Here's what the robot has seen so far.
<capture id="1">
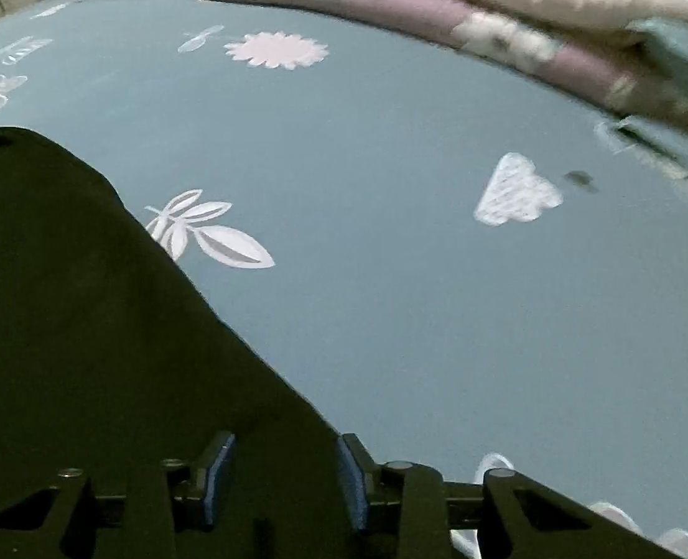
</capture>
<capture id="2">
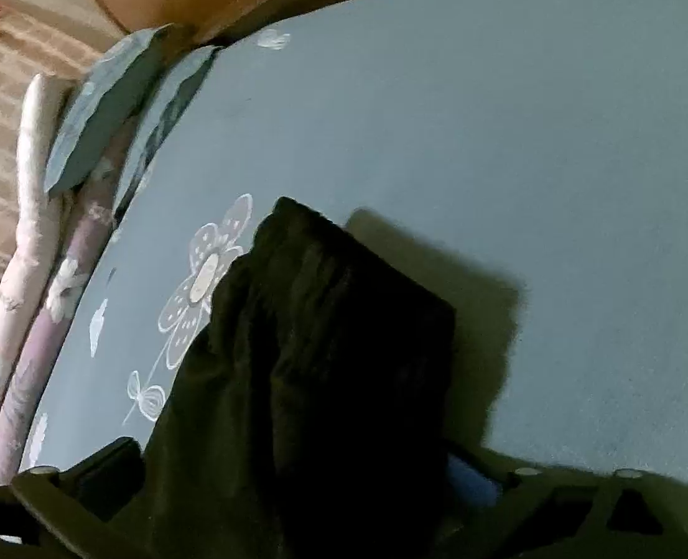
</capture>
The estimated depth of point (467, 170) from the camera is 19 cm.
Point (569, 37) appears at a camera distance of 17 cm.
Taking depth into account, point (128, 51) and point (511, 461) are 100 cm apart.
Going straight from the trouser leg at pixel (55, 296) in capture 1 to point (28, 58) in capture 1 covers 68 cm.
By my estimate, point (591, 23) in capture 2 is 17 cm from the camera.
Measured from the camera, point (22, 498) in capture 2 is 6 cm away.
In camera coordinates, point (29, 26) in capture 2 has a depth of 165 cm.
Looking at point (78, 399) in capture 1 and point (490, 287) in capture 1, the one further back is point (490, 287) in capture 1.
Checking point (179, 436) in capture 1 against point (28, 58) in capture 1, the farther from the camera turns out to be point (28, 58) in capture 1.
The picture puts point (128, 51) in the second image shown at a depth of 81 cm.
